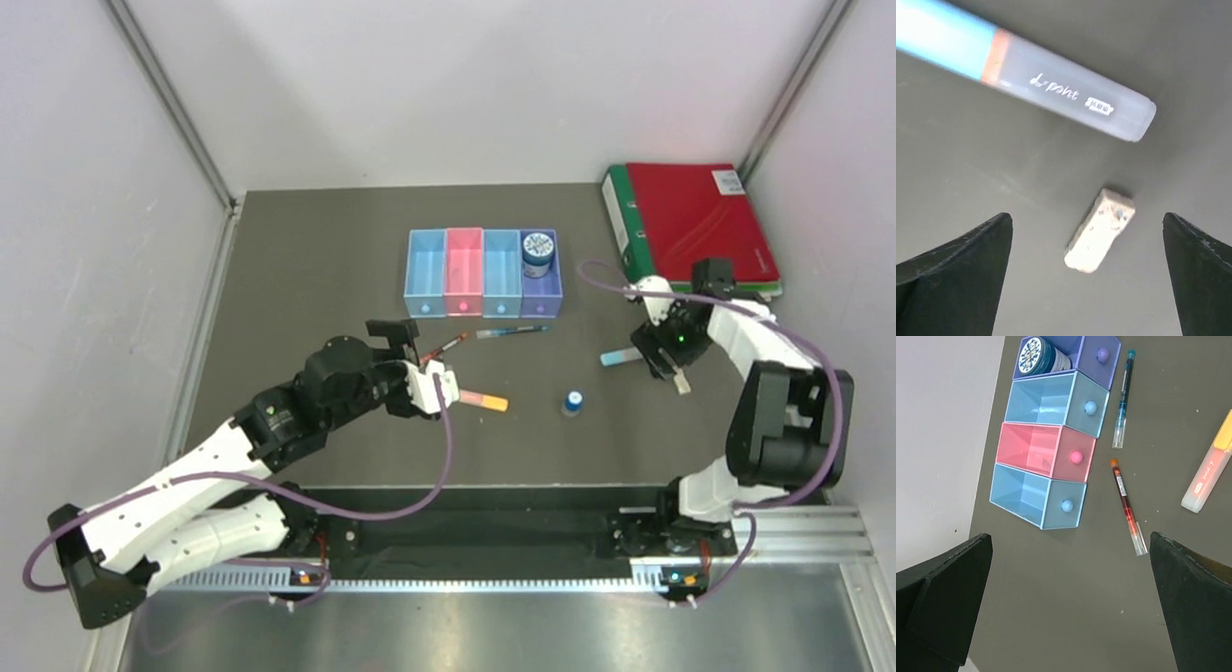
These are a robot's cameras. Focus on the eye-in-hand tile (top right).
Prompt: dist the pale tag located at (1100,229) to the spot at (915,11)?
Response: About 13.4 cm.

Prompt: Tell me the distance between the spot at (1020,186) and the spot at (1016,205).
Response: About 1.4 cm.

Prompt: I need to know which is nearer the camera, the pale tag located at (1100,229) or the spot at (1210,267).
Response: The spot at (1210,267).

